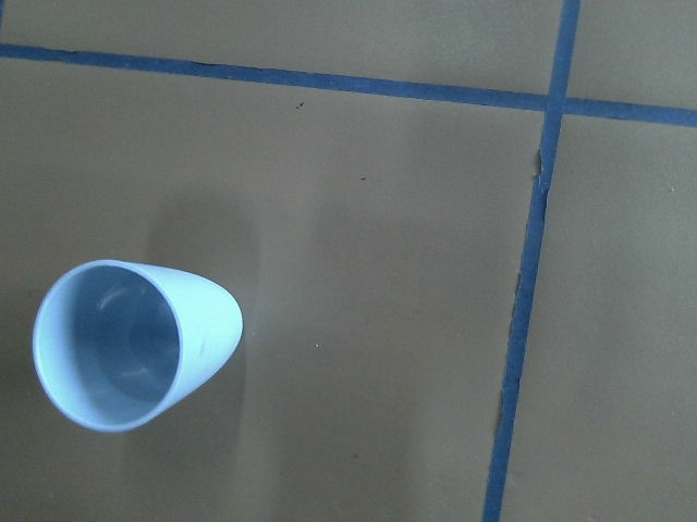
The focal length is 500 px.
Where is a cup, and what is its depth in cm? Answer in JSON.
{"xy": [132, 336], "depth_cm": 30.5}
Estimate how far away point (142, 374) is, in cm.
29.7
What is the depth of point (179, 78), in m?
0.343
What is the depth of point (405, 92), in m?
0.318
